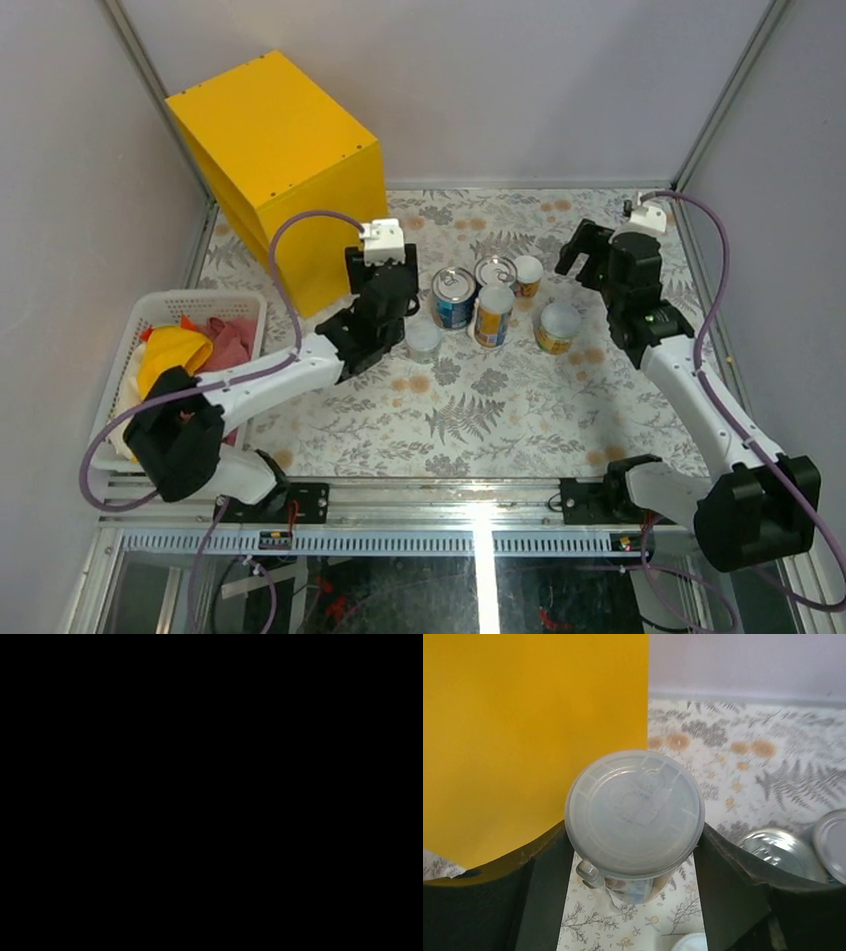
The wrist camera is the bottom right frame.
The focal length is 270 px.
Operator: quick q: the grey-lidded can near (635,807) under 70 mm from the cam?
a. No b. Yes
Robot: a
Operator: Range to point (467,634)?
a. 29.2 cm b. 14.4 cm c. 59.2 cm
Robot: b
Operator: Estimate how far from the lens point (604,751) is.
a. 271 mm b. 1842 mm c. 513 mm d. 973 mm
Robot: a
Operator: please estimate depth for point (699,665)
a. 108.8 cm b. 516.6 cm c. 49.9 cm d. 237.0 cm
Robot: c
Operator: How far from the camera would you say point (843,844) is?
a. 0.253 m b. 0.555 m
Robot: a
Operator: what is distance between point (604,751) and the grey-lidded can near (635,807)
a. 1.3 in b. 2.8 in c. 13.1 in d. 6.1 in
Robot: d
